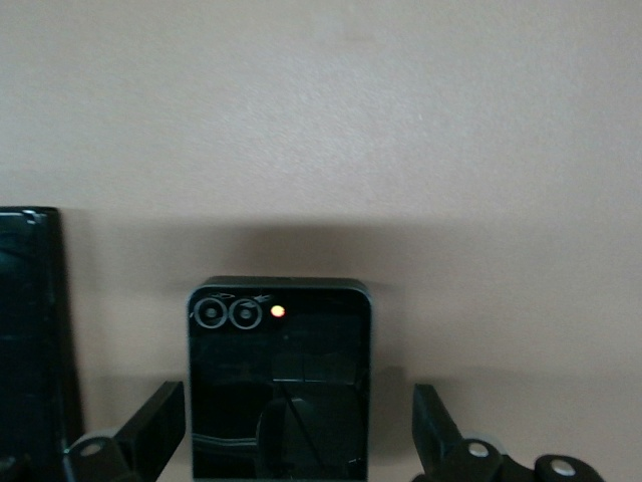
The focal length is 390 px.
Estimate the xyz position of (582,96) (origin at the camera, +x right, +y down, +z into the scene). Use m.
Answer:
(0.100, -0.057, 0.149)

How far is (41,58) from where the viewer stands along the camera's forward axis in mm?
148

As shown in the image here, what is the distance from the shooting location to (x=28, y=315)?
5.92 inches

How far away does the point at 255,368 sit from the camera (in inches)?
5.75

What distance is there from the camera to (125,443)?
0.371 ft

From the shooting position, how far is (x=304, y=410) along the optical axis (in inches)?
5.83

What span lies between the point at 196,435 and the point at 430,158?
0.141 m

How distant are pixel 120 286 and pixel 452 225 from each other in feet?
0.455

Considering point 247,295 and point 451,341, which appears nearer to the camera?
point 247,295

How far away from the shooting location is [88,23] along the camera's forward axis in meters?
0.146

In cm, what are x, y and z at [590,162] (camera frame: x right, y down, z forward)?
(10.5, -3.3, 15.2)

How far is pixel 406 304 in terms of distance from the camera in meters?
0.161

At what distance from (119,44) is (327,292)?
4.84 inches

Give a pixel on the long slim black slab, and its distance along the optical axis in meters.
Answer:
(35,340), 0.152 meters

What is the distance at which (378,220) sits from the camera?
15.6 centimetres

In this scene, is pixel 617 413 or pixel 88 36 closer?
pixel 88 36

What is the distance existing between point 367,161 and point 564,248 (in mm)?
88

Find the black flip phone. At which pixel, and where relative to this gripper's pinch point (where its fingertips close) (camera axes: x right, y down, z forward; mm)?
(279, 381), offset (-7, -11, -18)
